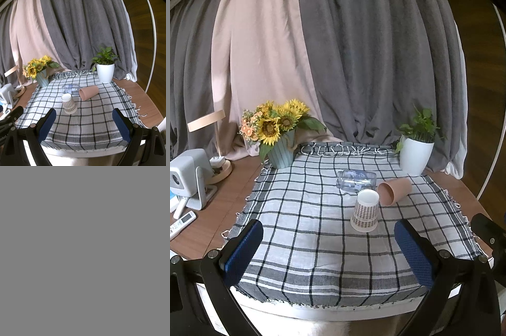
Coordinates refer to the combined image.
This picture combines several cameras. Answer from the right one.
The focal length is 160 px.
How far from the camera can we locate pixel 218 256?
0.055 metres

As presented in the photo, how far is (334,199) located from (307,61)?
0.607 metres

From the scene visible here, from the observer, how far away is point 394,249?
32.9cm

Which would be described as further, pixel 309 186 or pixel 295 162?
pixel 295 162

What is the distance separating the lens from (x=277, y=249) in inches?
12.50

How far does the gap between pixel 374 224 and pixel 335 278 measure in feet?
0.555

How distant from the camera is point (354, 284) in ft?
0.835

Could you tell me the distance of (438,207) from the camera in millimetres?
445

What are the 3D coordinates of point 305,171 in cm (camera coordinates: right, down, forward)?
(-12.8, 1.5, 61.9)

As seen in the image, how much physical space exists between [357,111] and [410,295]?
2.250ft

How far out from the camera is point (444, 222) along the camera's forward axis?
1.278ft

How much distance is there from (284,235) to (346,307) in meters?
0.230

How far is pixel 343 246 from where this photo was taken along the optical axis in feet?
1.113

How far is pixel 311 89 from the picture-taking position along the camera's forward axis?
66.3 centimetres

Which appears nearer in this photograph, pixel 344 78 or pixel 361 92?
pixel 344 78

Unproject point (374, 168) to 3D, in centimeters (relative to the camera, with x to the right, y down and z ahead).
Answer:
(15.3, 0.2, 65.3)

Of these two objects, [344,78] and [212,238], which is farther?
[344,78]
